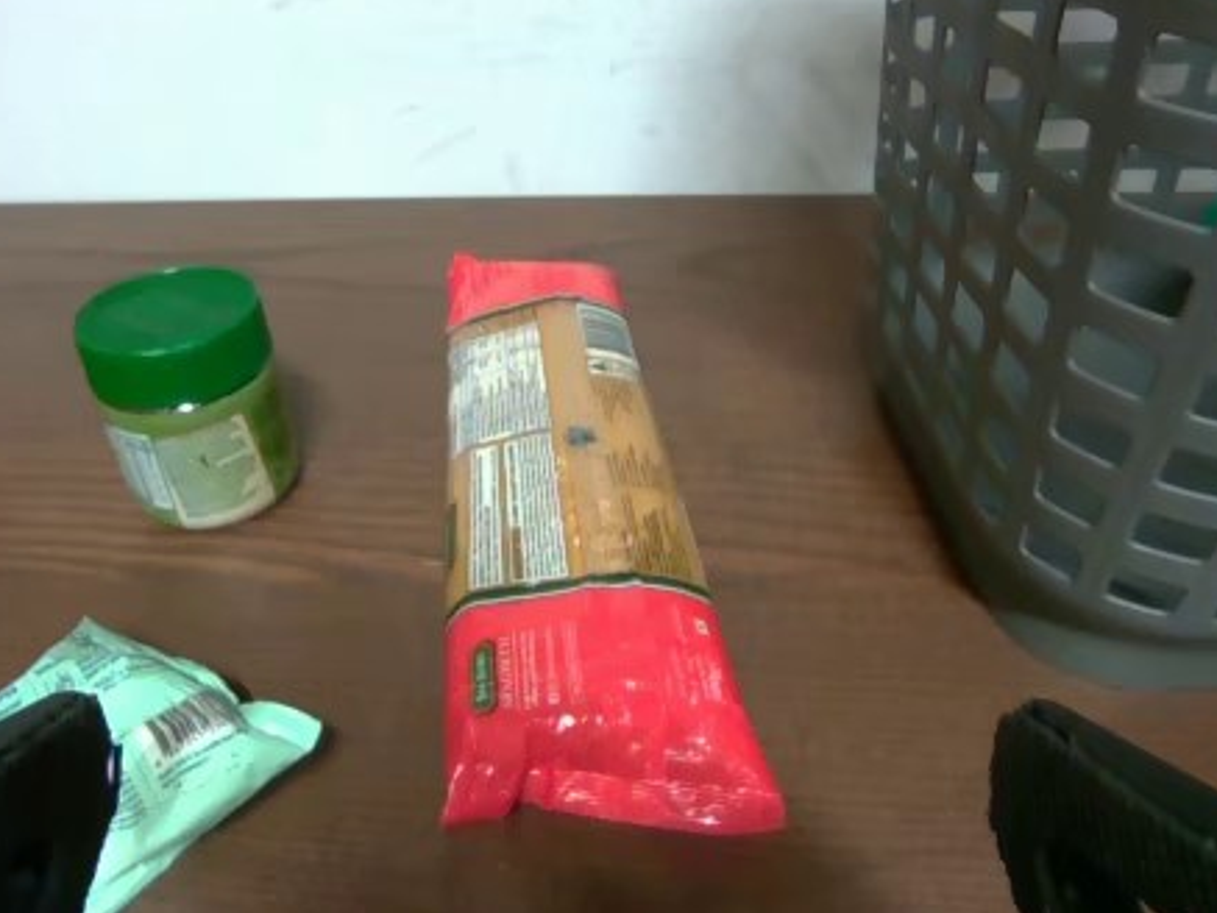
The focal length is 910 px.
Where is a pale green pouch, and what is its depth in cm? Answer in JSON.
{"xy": [204, 744], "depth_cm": 24.0}
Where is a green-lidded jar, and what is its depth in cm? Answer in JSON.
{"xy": [168, 332], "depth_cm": 31.6}
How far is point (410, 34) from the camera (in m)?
0.554
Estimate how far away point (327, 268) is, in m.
0.536
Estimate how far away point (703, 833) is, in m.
0.249
